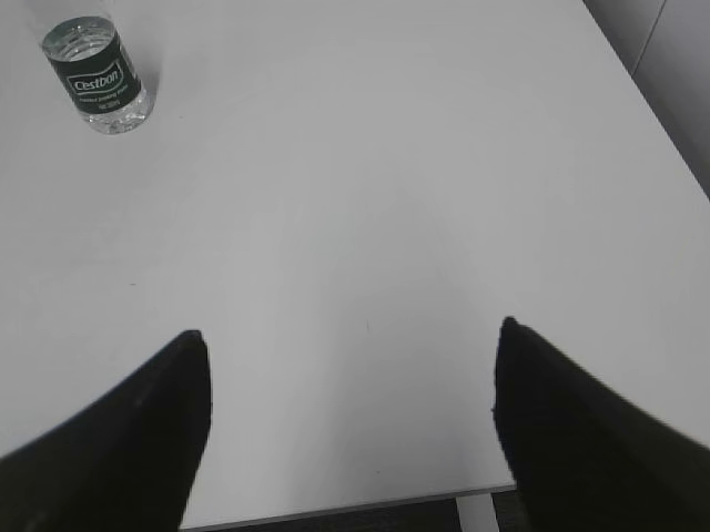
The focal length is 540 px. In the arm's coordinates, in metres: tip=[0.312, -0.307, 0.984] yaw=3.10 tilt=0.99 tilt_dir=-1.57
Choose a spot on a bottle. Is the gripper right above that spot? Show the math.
Bottle: pixel (98, 75)
Going straight down, the gripper lands at: (370, 503)
Error right in the picture ≈ -0.210 m
Error up in the picture ≈ 0.315 m
Picture right, in the arm's axes = (cos(yaw), sin(yaw)) = (cos(3.10), sin(3.10)) = (-0.999, 0.042)
Picture up, in the arm's axes = (-sin(yaw), cos(yaw)) = (-0.042, -0.999)
Move = error right × picture right + error up × picture up = -0.210 × (-0.999, 0.042) + 0.315 × (-0.042, -0.999) = (0.197, -0.324) m
Target = tip + move = (0.312, -0.307) + (0.197, -0.324) = (0.509, -0.631) m
Distance to move = √(0.197² + (-0.324)²) = 0.379 m
Lined up (within 0.02 m)? 0.379 ≥ 0.02, so no
